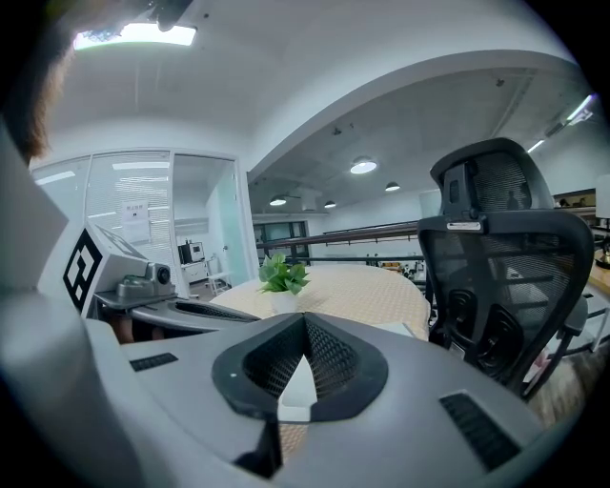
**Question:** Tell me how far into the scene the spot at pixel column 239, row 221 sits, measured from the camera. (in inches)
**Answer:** Somewhere near 79 in.

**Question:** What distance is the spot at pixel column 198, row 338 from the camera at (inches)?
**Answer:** That's 2 in.

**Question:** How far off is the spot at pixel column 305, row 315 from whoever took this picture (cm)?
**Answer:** 10 cm.

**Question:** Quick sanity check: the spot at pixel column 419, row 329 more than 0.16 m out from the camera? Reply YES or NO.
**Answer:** YES.

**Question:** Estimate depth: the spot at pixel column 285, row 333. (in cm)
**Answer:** Around 8 cm.

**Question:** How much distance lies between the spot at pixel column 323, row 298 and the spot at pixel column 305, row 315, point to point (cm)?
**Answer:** 49 cm or so.

